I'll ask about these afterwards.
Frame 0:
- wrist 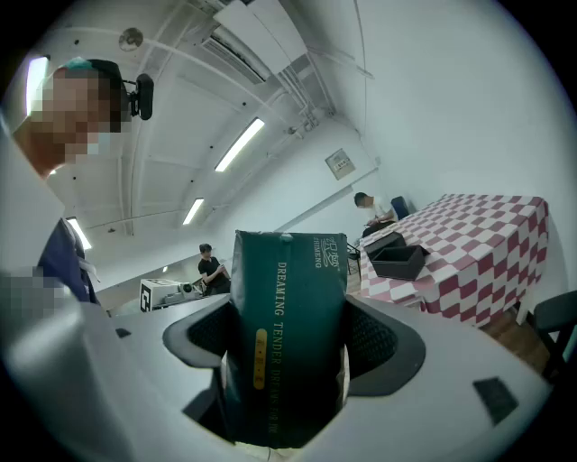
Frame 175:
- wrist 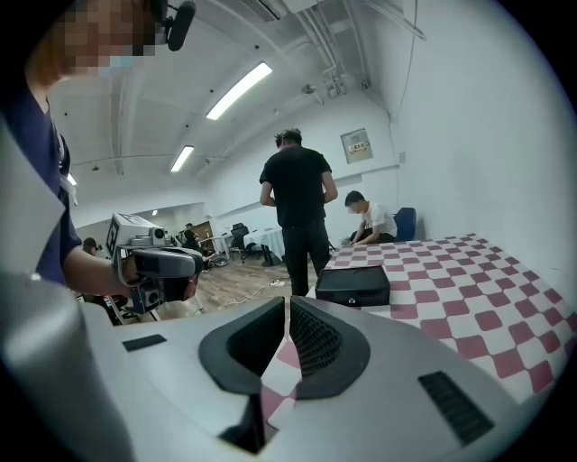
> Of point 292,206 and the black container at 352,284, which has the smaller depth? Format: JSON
{"answer": "black container at 352,284"}
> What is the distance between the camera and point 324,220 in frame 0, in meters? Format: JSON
{"answer_m": 3.13}
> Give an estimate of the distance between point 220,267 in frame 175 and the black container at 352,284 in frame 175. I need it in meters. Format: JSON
{"answer_m": 3.90}
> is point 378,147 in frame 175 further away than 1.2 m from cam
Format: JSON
{"answer": true}
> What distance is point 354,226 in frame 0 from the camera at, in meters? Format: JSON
{"answer_m": 2.87}
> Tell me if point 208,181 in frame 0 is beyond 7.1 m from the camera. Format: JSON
{"answer": false}
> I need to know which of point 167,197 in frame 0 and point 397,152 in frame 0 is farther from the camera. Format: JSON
{"answer": "point 167,197 in frame 0"}
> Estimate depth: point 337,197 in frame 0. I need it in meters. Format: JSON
{"answer_m": 2.88}
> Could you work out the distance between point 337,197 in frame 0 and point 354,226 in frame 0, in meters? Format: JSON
{"answer_m": 0.77}
